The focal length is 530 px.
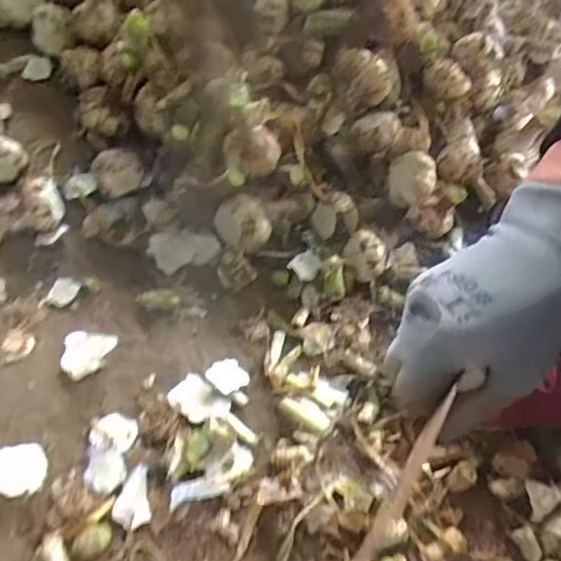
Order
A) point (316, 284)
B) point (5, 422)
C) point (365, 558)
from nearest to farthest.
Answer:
point (365, 558), point (5, 422), point (316, 284)

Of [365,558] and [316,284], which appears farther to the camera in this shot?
[316,284]

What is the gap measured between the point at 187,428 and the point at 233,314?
12.0 centimetres

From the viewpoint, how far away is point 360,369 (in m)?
0.459

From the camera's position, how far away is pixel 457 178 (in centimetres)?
53.4

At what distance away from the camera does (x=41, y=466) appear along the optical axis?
1.299 feet

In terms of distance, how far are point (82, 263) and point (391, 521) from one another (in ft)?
1.123

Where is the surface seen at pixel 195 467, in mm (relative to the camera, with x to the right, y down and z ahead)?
(-64, 142, 402)

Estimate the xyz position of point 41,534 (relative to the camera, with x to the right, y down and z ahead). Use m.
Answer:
(-0.169, 0.180, 0.376)

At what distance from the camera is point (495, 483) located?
403mm

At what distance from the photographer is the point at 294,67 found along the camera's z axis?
54.2 centimetres

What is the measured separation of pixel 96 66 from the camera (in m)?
0.569

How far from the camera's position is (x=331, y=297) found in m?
0.486

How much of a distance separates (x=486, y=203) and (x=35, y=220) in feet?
1.461

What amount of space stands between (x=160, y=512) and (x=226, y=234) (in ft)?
0.795

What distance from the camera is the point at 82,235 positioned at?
504 millimetres

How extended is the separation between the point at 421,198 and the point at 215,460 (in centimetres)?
30.8

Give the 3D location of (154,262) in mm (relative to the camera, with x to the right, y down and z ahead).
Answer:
(-120, -17, 505)

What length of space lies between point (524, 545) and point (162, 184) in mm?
443

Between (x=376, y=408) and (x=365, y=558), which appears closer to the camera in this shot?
(x=365, y=558)

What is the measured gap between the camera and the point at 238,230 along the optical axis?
0.482 meters

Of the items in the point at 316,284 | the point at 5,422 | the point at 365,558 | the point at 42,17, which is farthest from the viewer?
the point at 42,17

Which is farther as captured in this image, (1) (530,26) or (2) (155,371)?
(1) (530,26)
